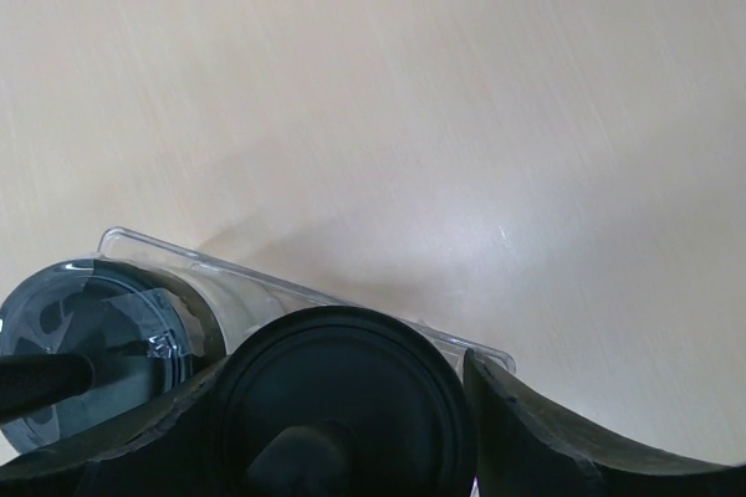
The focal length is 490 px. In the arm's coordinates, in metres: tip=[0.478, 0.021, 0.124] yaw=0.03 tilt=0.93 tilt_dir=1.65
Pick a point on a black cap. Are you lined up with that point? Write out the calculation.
Black cap: pixel (342, 456)
Spot straight below the gripper: (354, 365)
Error right in the image ~ 0.002 m
Error up in the image ~ -0.016 m
Image right, in the arm's axes = (cos(yaw), sin(yaw)) = (cos(0.03), sin(0.03)) = (1.000, 0.030)
Image up, in the arm's axes = (-sin(yaw), cos(yaw)) = (-0.030, 1.000)
Move = error right * image right + error up * image up = 0.002 * (1.000, 0.030) + (-0.016) * (-0.030, 1.000) = (0.002, -0.016) m
Target = tip + move = (0.478, 0.021) + (0.002, -0.016) = (0.480, 0.005) m
Distance to move = sqrt(0.002**2 + (-0.016)**2) = 0.016 m
Lined up (within 0.02 m)? 0.016 < 0.02, so yes
